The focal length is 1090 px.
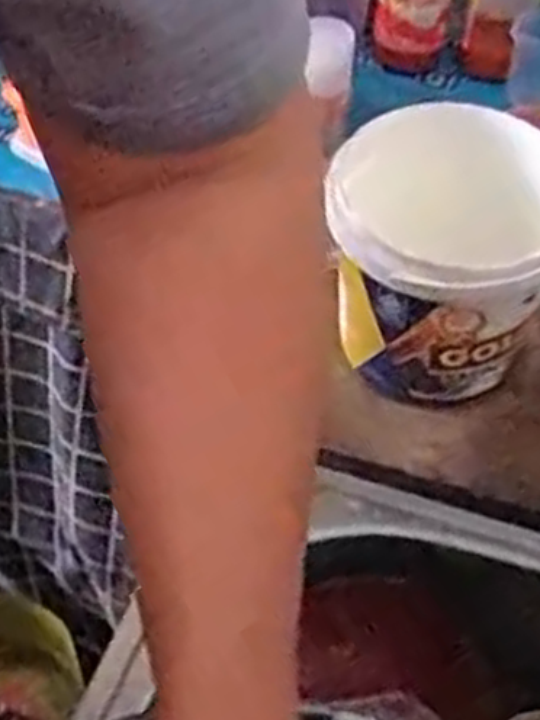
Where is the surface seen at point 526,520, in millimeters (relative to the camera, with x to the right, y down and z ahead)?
(137, 85, 592)

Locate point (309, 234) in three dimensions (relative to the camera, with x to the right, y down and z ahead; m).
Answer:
(0.014, -0.045, 0.388)

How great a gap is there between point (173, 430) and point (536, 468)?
0.929 ft

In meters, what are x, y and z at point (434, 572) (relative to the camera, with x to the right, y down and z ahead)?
(0.091, 0.117, 0.613)

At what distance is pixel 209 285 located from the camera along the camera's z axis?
37.0cm

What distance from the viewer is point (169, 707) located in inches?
15.62

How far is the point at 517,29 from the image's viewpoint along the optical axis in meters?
0.852

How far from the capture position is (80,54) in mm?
305

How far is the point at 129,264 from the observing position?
37.7cm

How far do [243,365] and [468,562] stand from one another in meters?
0.279

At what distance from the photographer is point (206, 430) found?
1.238 ft

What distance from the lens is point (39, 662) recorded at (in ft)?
3.597

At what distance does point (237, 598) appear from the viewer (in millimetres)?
383

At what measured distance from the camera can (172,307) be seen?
37.5 centimetres
